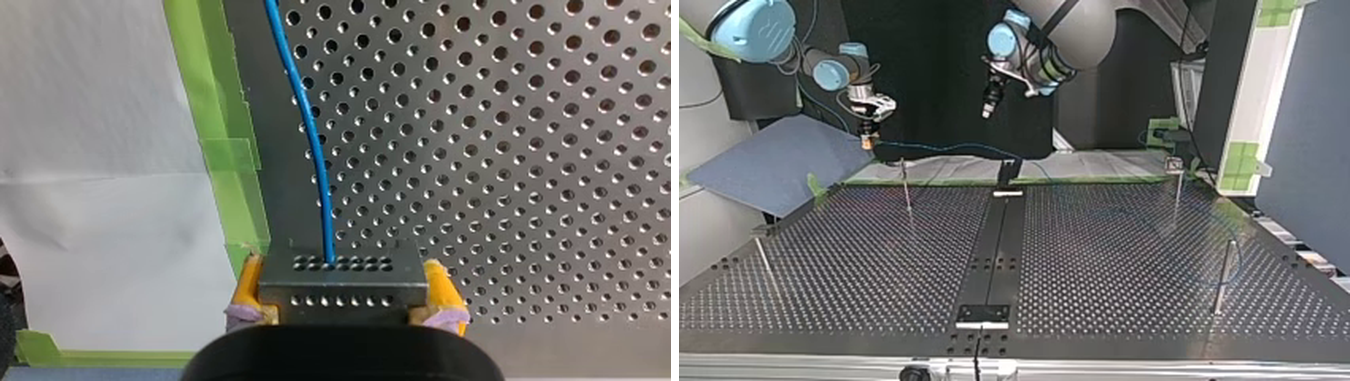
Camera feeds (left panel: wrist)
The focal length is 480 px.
Estimate the camera's range to the spot at pixel <452, 112>. In centimetres, please. No need to be exact. Answer in a sentence.
The camera depth at the spot at pixel <452, 112> is 31 cm.
Along the viewing direction, how far away is the spot at pixel <542, 343>, in centimetres? No need to be exact. Answer in a sentence.
The estimated depth of the spot at pixel <542, 343> from the camera is 39 cm.
What is the depth value of the spot at pixel <124, 123>, in centimetres? No need to be exact. Answer in a sentence.
The z-distance from the camera to the spot at pixel <124, 123> is 36 cm.
Distance from the spot at pixel <124, 123> to the perforated table at <513, 159>, in centimetres? No need to be exact. Answer in a sentence.
The perforated table at <513, 159> and the spot at pixel <124, 123> sit about 28 cm from each other.
what is distance of the perforated table at <513, 159> to the camera
In centimetres, please. No need to be exact. Answer in a sentence.
The distance between the lens and the perforated table at <513, 159> is 31 cm.
What's the distance to the spot at pixel <567, 76> from the camera position, in centimetres? No need to be exact. Answer in a sentence.
The camera depth at the spot at pixel <567, 76> is 28 cm.
i need the depth for the spot at pixel <87, 310>
In centimetres, please. No need to be exact. Answer in a sentence.
The spot at pixel <87, 310> appears at a camera distance of 48 cm.
How much distance separates the camera from the spot at pixel <373, 192>, in centimetres? No need to be exact. Answer in a sentence.
The z-distance from the camera to the spot at pixel <373, 192> is 34 cm.
